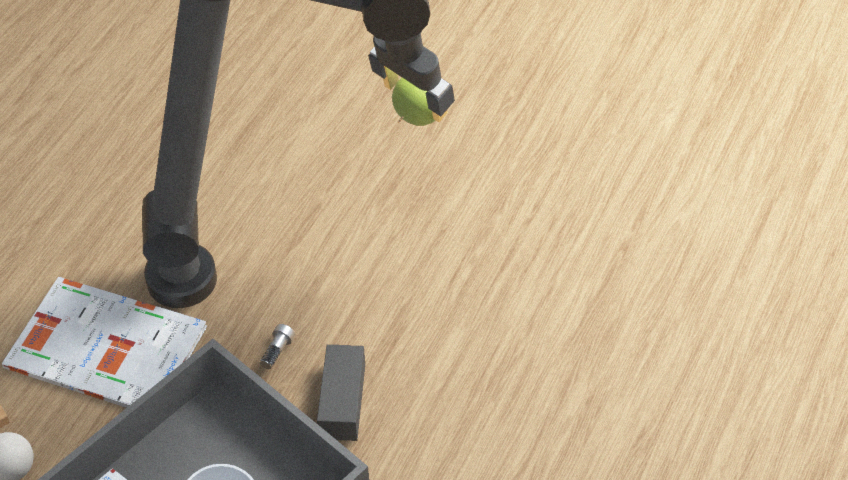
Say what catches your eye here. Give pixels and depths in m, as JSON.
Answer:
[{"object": "book", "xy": [102, 343], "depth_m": 2.237}]

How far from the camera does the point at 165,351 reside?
222.6 centimetres

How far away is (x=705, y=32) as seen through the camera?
2.633 m

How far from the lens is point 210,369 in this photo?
7.156 ft

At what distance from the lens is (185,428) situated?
7.069 ft

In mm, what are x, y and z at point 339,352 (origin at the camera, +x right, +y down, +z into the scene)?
(-117, 156, 2176)

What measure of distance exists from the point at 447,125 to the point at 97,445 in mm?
787

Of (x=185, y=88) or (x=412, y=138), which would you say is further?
(x=412, y=138)

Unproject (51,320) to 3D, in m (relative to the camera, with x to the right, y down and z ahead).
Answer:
(-0.538, 0.116, 2.264)

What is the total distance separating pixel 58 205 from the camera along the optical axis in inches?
95.14

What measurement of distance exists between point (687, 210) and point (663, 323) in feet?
0.719

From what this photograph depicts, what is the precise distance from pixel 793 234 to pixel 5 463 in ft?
3.881

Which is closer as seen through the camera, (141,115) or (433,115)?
(433,115)

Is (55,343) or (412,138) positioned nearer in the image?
(55,343)

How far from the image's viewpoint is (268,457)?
83.60 inches

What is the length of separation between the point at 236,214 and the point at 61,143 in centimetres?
32.8

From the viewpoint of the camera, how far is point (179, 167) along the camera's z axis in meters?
2.083

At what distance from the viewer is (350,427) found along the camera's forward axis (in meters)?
2.114
